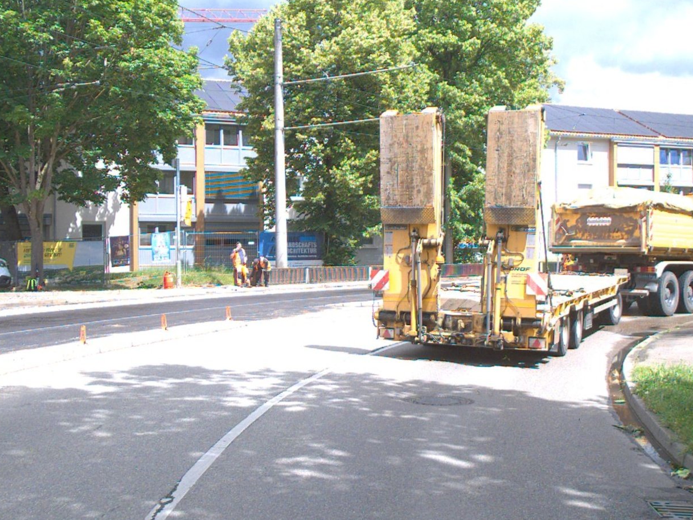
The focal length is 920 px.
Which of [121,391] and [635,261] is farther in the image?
[635,261]

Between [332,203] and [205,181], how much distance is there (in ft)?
29.8

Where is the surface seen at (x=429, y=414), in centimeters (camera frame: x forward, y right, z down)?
(905, 80, 144)

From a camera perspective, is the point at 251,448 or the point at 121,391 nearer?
the point at 251,448

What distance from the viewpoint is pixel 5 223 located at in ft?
146

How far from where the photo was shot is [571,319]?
15383mm

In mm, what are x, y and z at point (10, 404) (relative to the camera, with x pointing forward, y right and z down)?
(8917, -3316, 1358)

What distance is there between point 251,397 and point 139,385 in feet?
5.11

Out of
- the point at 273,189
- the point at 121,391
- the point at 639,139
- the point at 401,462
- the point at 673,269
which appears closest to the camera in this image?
the point at 401,462

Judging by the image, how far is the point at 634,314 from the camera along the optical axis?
923 inches

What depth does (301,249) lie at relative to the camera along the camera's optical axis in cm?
4250

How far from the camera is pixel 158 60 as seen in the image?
27.4 meters

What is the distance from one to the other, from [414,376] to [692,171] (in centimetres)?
5841

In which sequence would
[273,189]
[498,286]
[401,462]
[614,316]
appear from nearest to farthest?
[401,462] < [498,286] < [614,316] < [273,189]

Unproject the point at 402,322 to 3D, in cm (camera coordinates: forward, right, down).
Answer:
(1335, 81, 85)

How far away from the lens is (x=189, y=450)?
279 inches

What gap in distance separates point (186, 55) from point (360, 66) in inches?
402

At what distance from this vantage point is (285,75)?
4051 centimetres

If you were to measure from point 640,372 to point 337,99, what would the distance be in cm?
3261

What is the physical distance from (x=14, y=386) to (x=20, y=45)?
1988 centimetres

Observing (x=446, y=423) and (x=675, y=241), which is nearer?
(x=446, y=423)

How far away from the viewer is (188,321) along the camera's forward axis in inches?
760

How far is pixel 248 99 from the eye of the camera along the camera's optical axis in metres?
43.7
